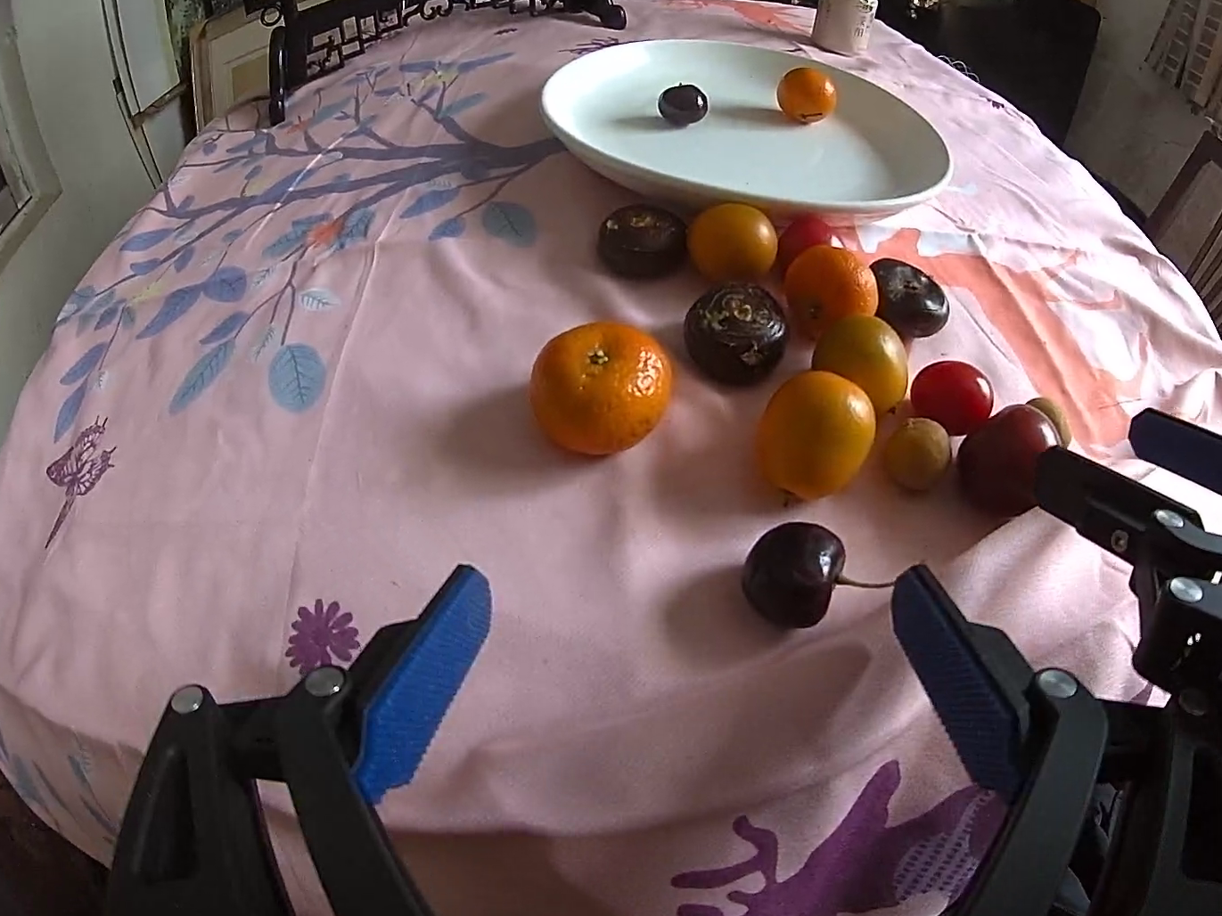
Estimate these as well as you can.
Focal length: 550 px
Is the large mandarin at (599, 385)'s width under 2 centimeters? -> No.
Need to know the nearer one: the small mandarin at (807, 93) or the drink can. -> The small mandarin.
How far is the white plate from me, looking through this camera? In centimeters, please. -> Roughly 31.6 centimeters.
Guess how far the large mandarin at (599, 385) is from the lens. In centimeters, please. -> Roughly 15.9 centimeters.
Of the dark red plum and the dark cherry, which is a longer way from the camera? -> The dark cherry.
